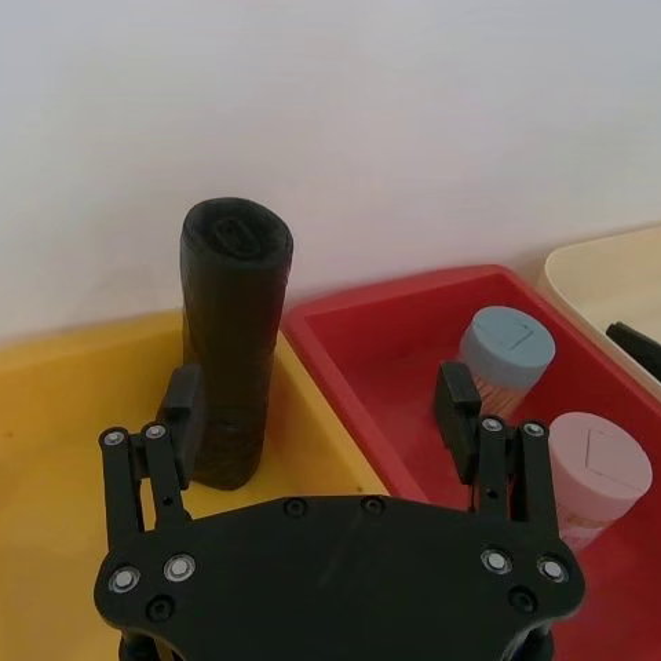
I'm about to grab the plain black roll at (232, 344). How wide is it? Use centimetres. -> roughly 4.2 centimetres
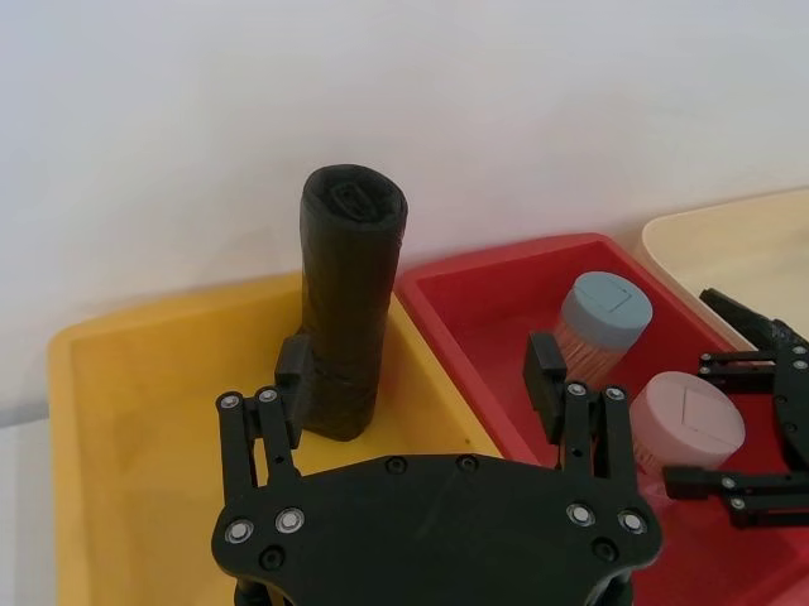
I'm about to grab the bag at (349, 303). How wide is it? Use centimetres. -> roughly 4.1 centimetres
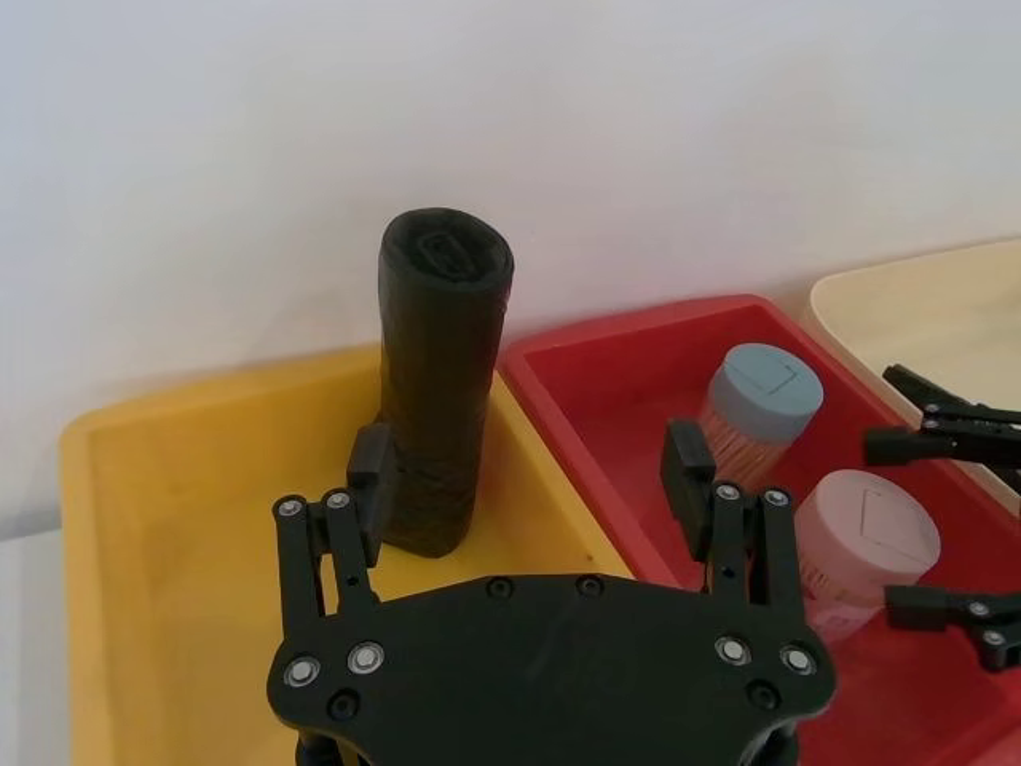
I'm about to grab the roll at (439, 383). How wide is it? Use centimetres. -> roughly 4.0 centimetres
